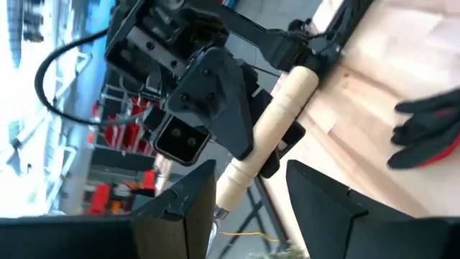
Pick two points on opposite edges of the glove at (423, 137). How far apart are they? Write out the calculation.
Actual span ≈ 9.8 cm
Opposite edges: (423, 99), (423, 165)
Span in the image = 165 - 99 = 66 px
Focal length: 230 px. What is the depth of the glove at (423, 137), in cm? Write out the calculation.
Depth = focal length × actual span / span in the image = 230 × 9.8 / 66 = 34.2 cm
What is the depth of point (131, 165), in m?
5.092
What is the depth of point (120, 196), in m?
2.703
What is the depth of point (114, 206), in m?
2.636
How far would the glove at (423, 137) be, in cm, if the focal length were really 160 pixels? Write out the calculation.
Depth = focal length × actual span / span in the image = 160 × 9.8 / 66 = 23.8 cm
